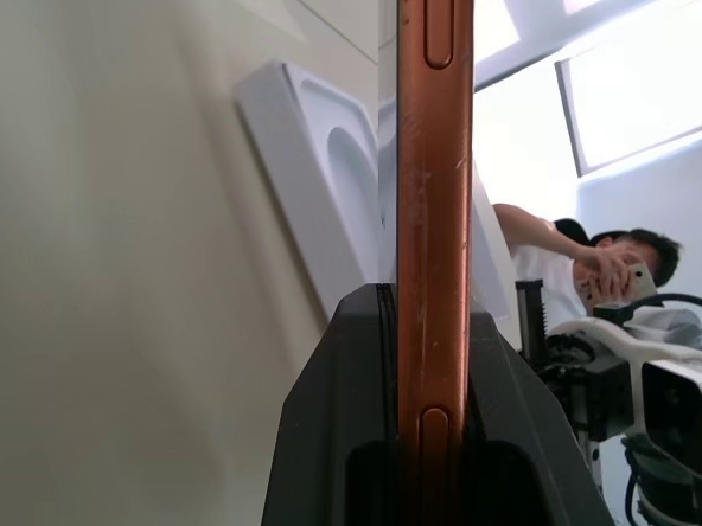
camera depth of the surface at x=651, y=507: 11.6 inches
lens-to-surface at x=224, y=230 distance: 6.4 inches
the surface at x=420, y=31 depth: 2.4 inches
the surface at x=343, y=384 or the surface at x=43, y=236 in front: The surface at x=343, y=384
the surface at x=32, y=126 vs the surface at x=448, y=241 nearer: The surface at x=448, y=241
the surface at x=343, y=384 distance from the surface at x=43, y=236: 3.2 inches
